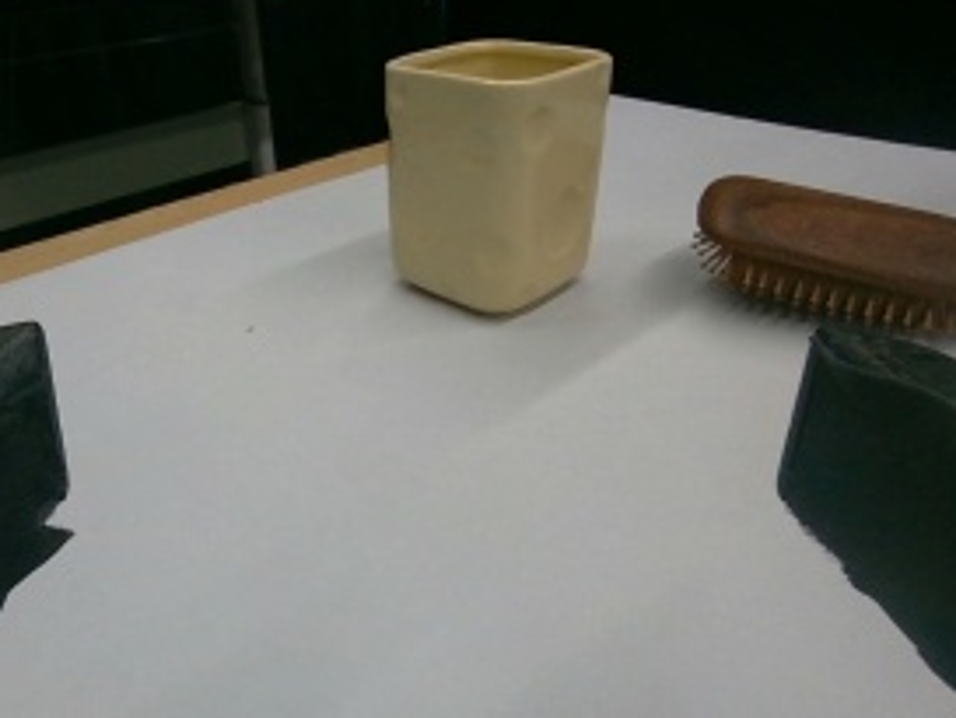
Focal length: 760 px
> If a push sent the brown wooden hairbrush at (870, 264) sliding toward the cream square cup at (499, 103), which direction would it head from the camera's viewpoint, right or left?
Left
> In a mirror-image copy of this picture, where would the brown wooden hairbrush at (870, 264) be relative to the cream square cup at (499, 103): left or right?
Left
